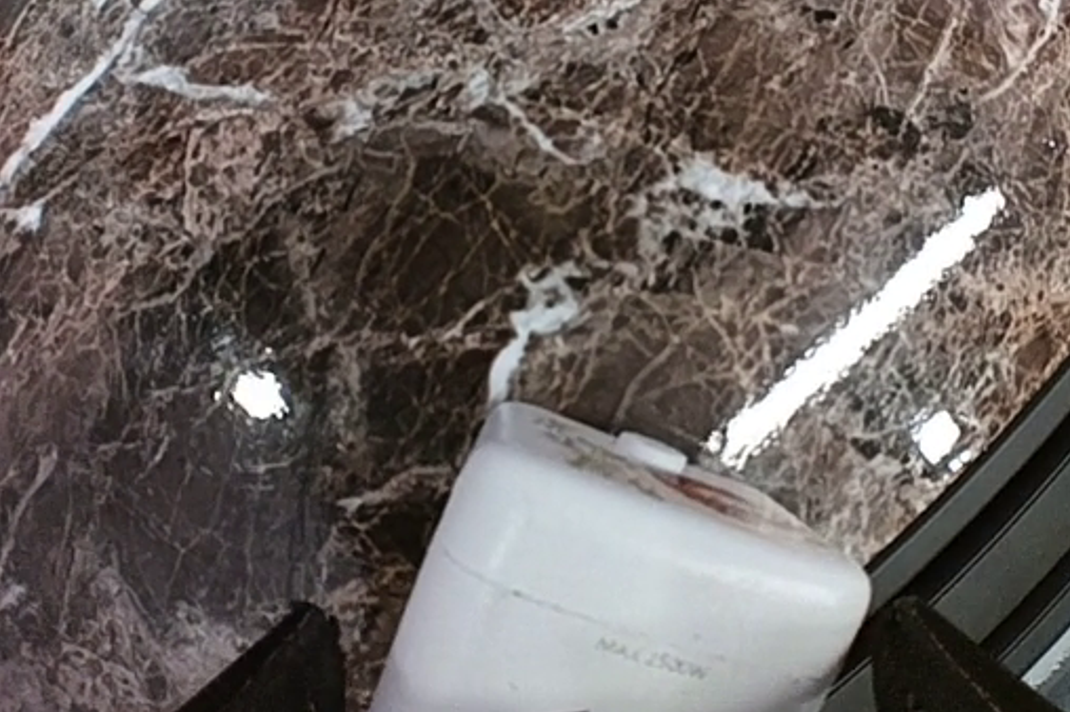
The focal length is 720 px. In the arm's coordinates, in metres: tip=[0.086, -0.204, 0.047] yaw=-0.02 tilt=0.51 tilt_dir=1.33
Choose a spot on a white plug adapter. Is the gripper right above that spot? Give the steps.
White plug adapter: at (622, 611)
Going straight down, the gripper lands at: (619, 651)
Error right in the picture ≈ -0.001 m
Error up in the picture ≈ 0.013 m
Picture right, in the arm's axes = (cos(yaw), sin(yaw)) = (cos(-0.02), sin(-0.02)) = (1.000, -0.020)
Picture up, in the arm's axes = (-sin(yaw), cos(yaw)) = (0.020, 1.000)
Move = error right × picture right + error up × picture up = -0.001 × (1.000, -0.020) + 0.013 × (0.020, 1.000) = (-0.001, 0.013) m
Goal = tip + move = (0.086, -0.204) + (-0.001, 0.013) = (0.085, -0.191) m
Length of the move = √((-0.001)² + 0.013²) = 0.013 m
Lined up (within 0.02 m)? 0.013 < 0.02, so yes
